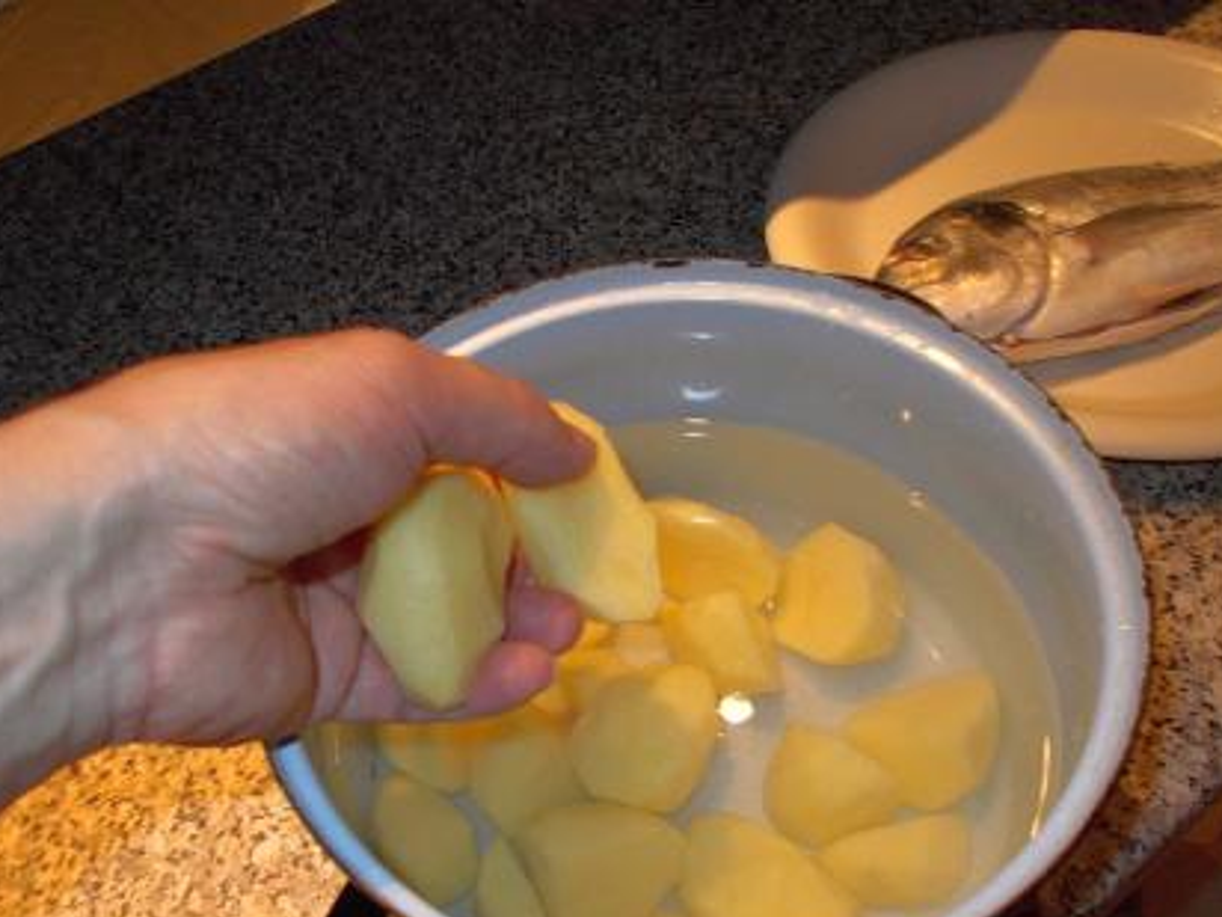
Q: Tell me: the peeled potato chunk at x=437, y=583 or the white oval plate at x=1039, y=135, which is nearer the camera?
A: peeled potato chunk
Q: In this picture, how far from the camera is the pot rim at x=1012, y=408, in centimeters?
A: 61.0
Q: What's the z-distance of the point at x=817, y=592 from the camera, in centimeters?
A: 67.8
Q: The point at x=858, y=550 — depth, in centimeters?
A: 67.9
